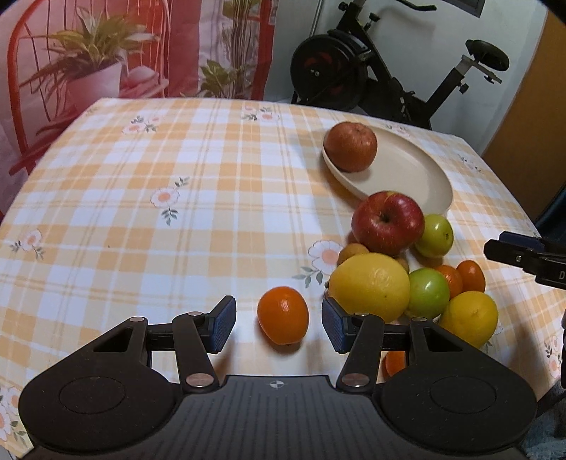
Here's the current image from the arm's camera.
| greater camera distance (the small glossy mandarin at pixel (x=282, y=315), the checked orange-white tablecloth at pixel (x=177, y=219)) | checked orange-white tablecloth |
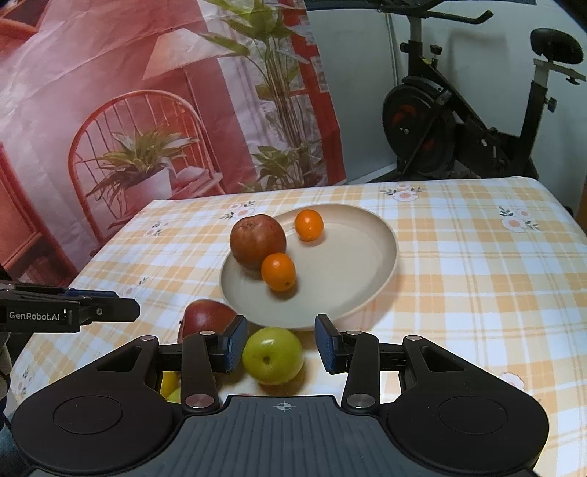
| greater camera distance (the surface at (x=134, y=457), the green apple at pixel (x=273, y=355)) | green apple at pixel (x=273, y=355) |
